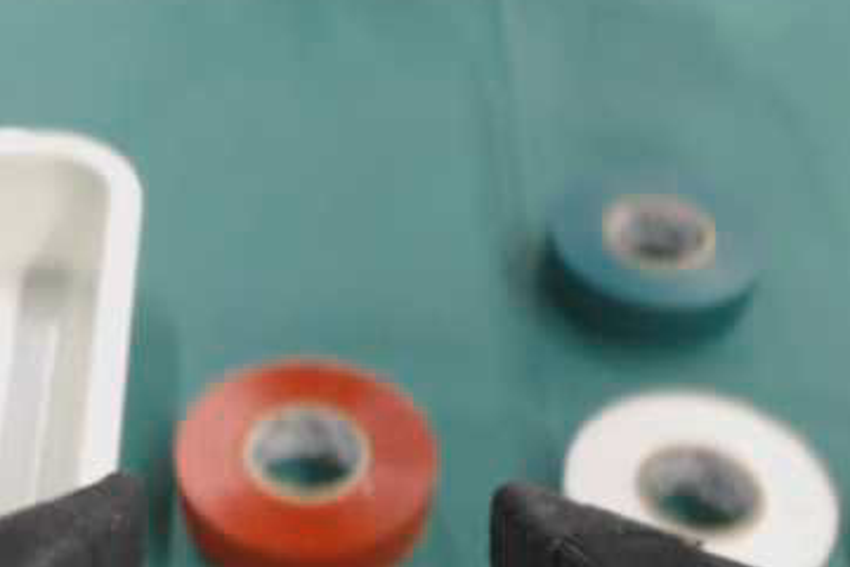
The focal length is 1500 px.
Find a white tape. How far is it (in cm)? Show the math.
Pixel: (659, 452)
Edges: (587, 423), (838, 520)
Apparent size = √((838 - 587)² + (520 - 423)²) = 269 px
Real size ≈ 7.4 cm
Depth = focal length · real size / apparent size = 1500 · 7.4 / 269 = 41.3 cm
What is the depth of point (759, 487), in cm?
42.4
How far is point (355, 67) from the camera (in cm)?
59.2
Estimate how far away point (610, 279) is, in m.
0.487
